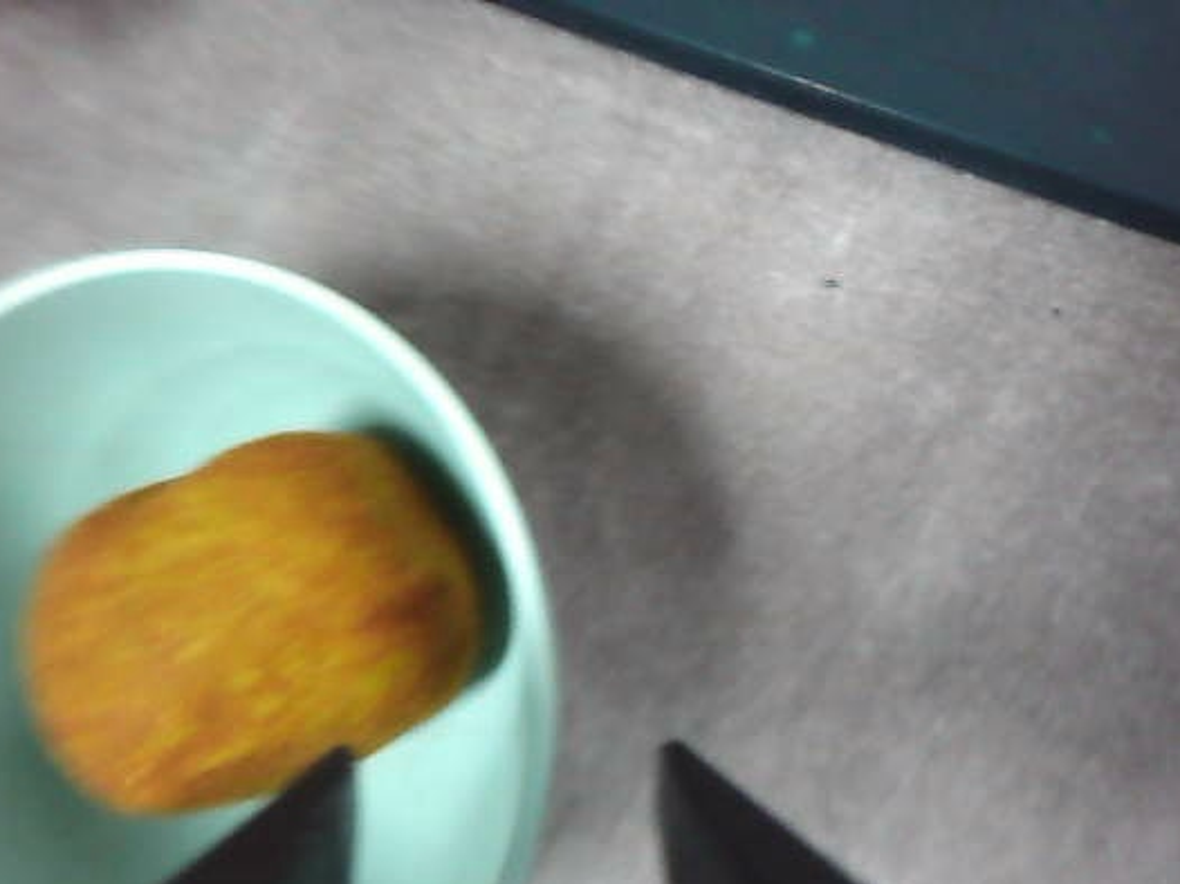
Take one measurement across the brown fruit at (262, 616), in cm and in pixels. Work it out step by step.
Physical span: about 7.1 cm
Edge pixels: (33, 708), (466, 535)
Span in pixels = sqrt((466 - 33)^2 + (708 - 535)^2) = 466 px
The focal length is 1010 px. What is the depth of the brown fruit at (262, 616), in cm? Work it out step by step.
Distance from the camera = focal length * physical span / span in pixels = 1010 * 7.1 / 466 = 15.4 cm
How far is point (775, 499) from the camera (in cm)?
16.8
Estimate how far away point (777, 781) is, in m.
0.164
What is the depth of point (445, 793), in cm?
17.1
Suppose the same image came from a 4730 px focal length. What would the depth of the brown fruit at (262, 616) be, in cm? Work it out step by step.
Distance from the camera = focal length * physical span / span in pixels = 4730 * 7.1 / 466 = 72.1 cm
